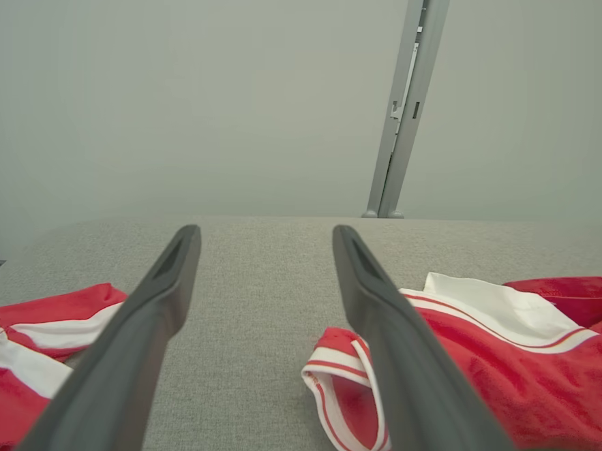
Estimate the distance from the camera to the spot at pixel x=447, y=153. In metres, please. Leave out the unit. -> 0.812
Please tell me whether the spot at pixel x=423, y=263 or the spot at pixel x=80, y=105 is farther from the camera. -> spot at pixel x=80, y=105
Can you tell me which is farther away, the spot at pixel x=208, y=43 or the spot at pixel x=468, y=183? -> spot at pixel x=468, y=183
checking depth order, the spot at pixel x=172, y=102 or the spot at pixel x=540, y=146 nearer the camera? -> spot at pixel x=172, y=102
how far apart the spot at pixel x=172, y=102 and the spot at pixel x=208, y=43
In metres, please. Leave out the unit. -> 0.138
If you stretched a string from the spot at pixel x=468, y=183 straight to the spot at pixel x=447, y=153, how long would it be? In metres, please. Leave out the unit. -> 0.101
